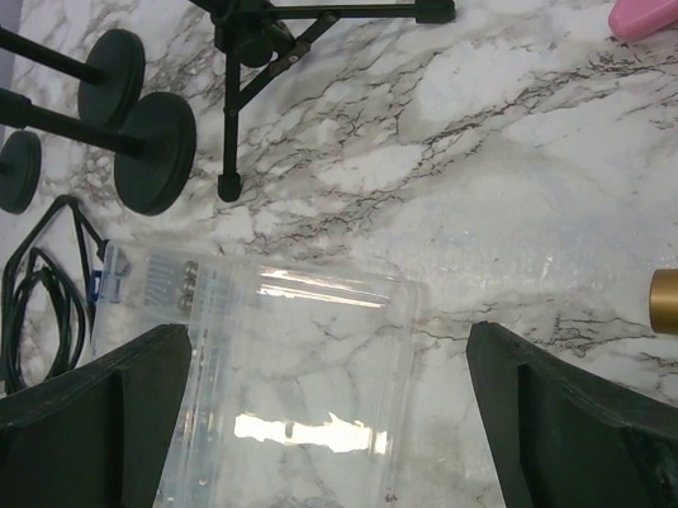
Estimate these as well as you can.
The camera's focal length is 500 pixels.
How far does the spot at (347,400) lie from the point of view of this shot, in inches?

Maybe 11.3 in.

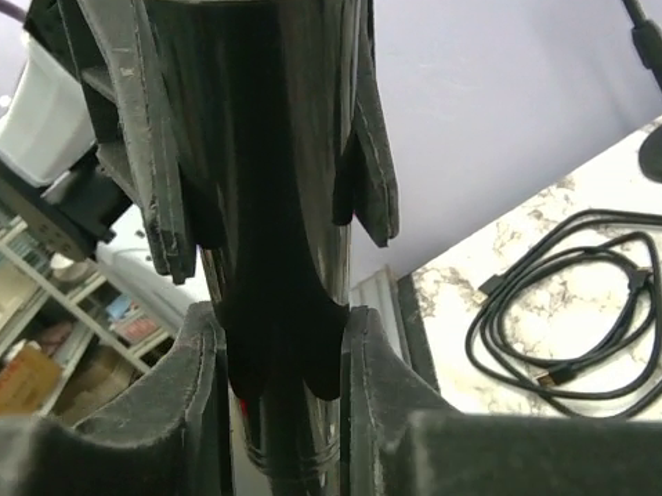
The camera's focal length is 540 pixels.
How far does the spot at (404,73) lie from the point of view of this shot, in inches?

Maybe 26.3 in.

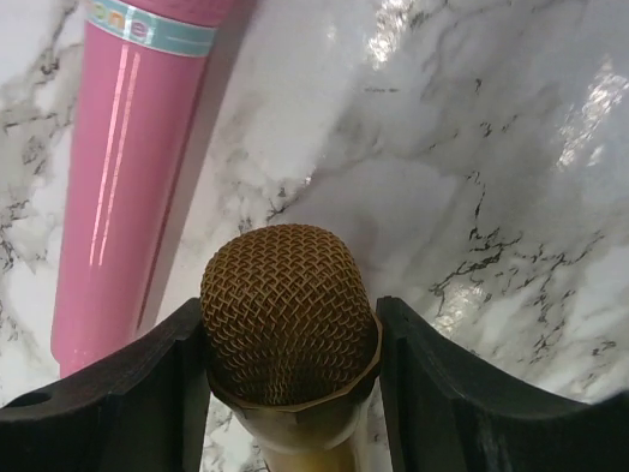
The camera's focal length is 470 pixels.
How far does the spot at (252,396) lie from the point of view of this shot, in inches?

Maybe 4.6 in.

